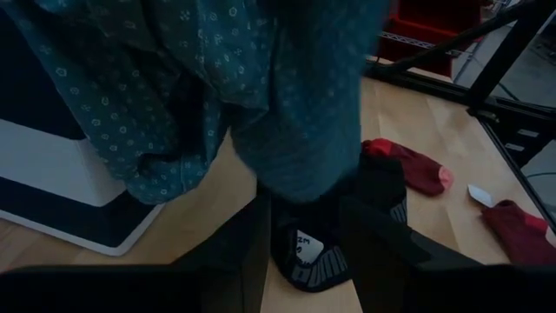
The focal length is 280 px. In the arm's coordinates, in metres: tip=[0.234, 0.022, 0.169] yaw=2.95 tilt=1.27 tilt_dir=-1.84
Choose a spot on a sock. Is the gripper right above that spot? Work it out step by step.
Sock: pixel (429, 177)
Where the gripper would land: below the picture
Offset right in the picture ≈ 0.252 m
Offset up in the picture ≈ 0.240 m
Picture right, in the arm's axes = (cos(yaw), sin(yaw)) = (cos(2.95), sin(2.95)) = (-0.982, 0.190)
Picture up, in the arm's axes = (-sin(yaw), cos(yaw)) = (-0.190, -0.982)
Move = offset right * picture right + offset up * picture up = 0.252 * (-0.982, 0.190) + 0.240 * (-0.190, -0.982) = (-0.293, -0.188) m
Target = tip + move = (0.234, 0.022) + (-0.293, -0.188) = (-0.059, -0.166) m
Distance to move = sqrt((-0.293)^2 + (-0.188)^2) = 0.348 m
Lined up (within 0.02 m)? 0.348 >= 0.02, so no
